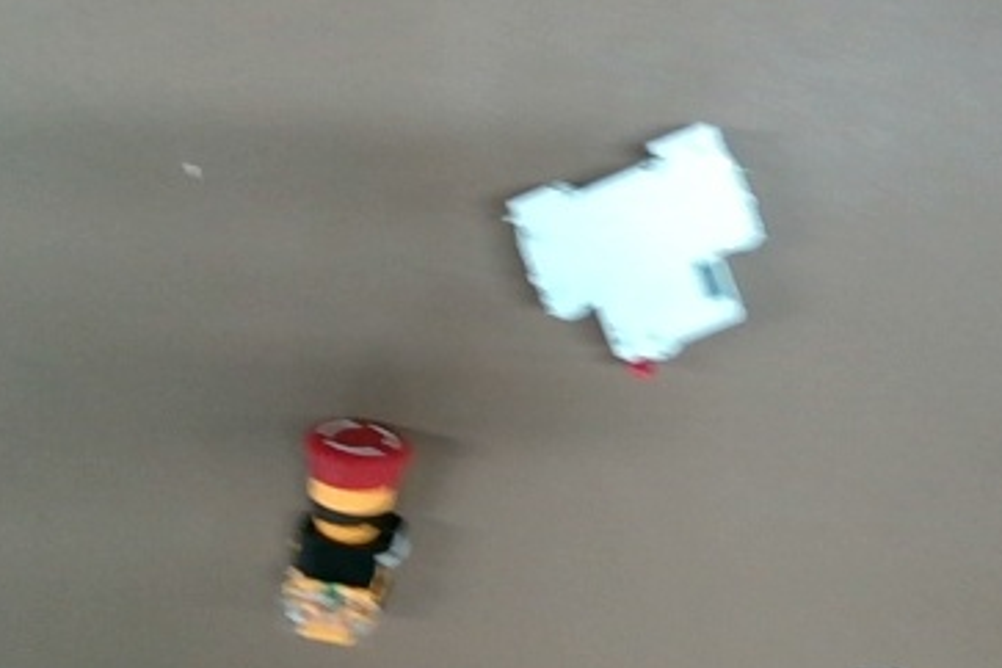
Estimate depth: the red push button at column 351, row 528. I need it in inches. Approx. 15.2 in
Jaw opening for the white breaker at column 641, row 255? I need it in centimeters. Approx. 8.1 cm
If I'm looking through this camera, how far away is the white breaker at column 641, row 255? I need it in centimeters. Approx. 36.5 cm
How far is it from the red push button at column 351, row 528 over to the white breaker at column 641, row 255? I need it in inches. Approx. 5.7 in
